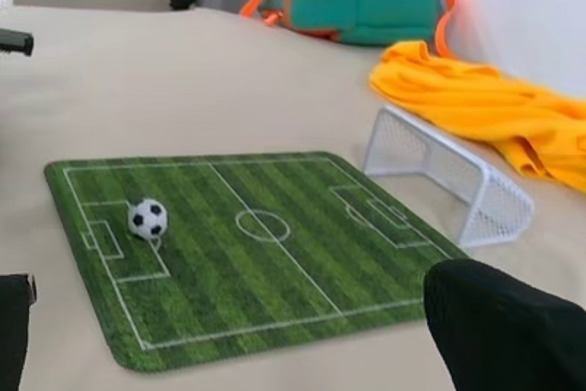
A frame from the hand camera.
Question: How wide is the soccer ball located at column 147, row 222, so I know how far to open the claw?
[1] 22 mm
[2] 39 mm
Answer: 1

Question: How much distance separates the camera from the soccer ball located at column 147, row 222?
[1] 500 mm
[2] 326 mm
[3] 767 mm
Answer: 2

